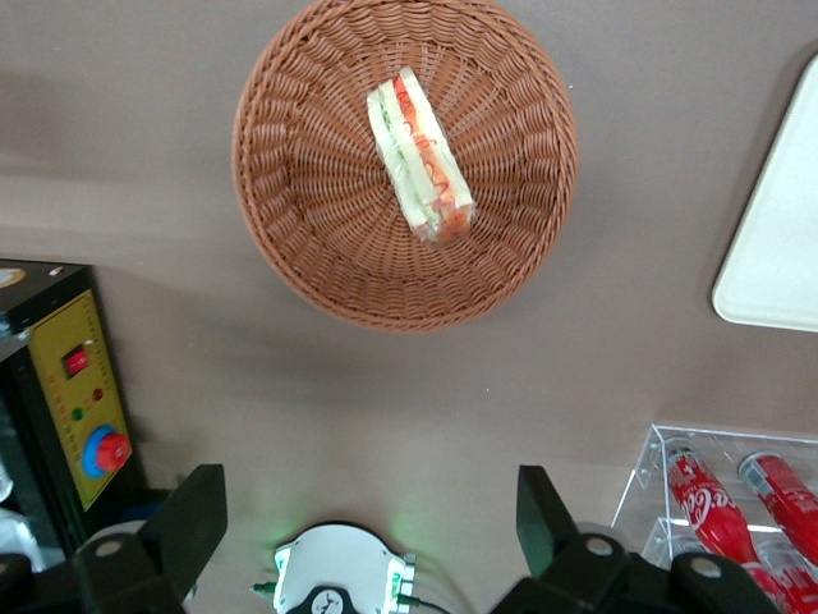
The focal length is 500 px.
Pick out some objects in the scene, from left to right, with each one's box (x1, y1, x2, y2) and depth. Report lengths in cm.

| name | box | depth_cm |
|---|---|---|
| black and yellow machine | [0, 260, 148, 563] | 51.6 |
| brown wicker basket | [234, 0, 578, 331] | 47.8 |
| wrapped sandwich | [367, 67, 475, 243] | 36.0 |
| clear plastic container | [612, 425, 818, 568] | 65.5 |
| red Coca-Cola bottle | [665, 437, 783, 606] | 50.3 |
| white tray | [713, 56, 818, 331] | 50.1 |
| red Coca-Cola bottle | [739, 452, 818, 565] | 55.1 |

